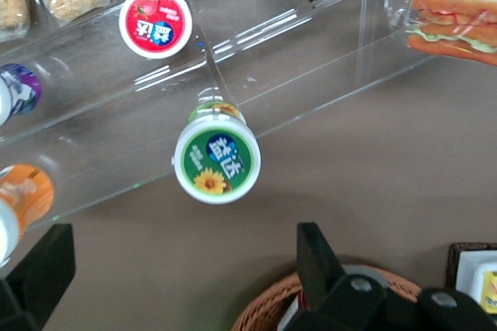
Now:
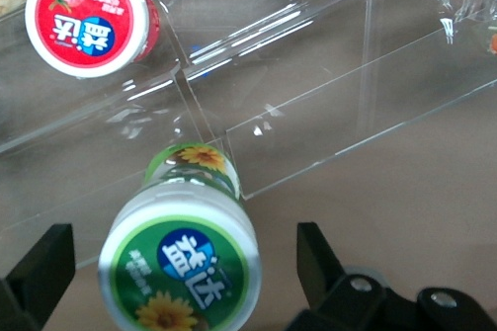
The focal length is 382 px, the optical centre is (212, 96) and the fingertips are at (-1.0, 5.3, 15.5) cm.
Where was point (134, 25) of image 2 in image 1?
[185, 26]
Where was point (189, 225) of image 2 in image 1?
[223, 132]
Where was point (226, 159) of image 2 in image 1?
[239, 112]
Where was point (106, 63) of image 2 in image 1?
[167, 50]
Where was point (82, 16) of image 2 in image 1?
[154, 21]
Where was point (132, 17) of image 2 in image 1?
[184, 21]
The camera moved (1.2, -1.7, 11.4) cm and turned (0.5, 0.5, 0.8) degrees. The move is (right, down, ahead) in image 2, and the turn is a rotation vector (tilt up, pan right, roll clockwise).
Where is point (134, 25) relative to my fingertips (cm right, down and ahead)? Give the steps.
Match in image 1: (185, 26)
Lens distortion: small
With the camera's turn undone = (185, 26) rotated by (-0.5, -0.5, -0.8) degrees = (181, 30)
Shift in x = 181 - 134 = 47 px
Pixels from centre = 181 - 212 = -31 px
Depth = (focal length × move right - pixels from centre × move ahead) / shift = (382 × 1.2 - (-31) × 11.4) / 47 = (458.4 - (-353.4)) / 47 = 811.8 / 47 = 17.3 cm
Right of the camera = (x - centre x) × depth / focal length = (134 - 212) × 17.3 / 382 = -3.5 cm
Down from the camera = (y - centre y) × depth / focal length = (25 - 96) × 17.3 / 382 = -3.2 cm
From the fingertips = (right, down, depth) - fingertips = (-3.5, -3.2, 17.3) - (-1.0, 5.3, 15.5) = (-2.5, -8.5, 1.8) cm
Between the fingers? no
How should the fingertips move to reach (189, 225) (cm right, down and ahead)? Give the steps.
Match in image 1: (223, 132)
Lens distortion: small
With the camera's turn undone = (223, 132) rotated by (-0.5, -0.5, -0.8) degrees = (220, 135)
Shift in y = 135 - 225 = -90 px
Pixels from centre = 135 - 96 = 39 px
Depth = (focal length × move down - pixels from centre × move ahead) / shift = (382 × (-1.7) - 39 × 11.4) / (-90) = (-649.4 - 444.6) / (-90) = -1094 / (-90) = 12.2 cm
Right of the camera = (x - centre x) × depth / focal length = (189 - 212) × 12.2 / 382 = -0.7 cm
Down from the camera = (y - centre y) × depth / focal length = (225 - 96) × 12.2 / 382 = 4.1 cm
From the fingertips = (right, down, depth) - fingertips = (-0.7, 4.1, 12.2) - (-1.0, 5.3, 15.5) = (0.3, -1.2, -3.3) cm
Between the fingers? maybe
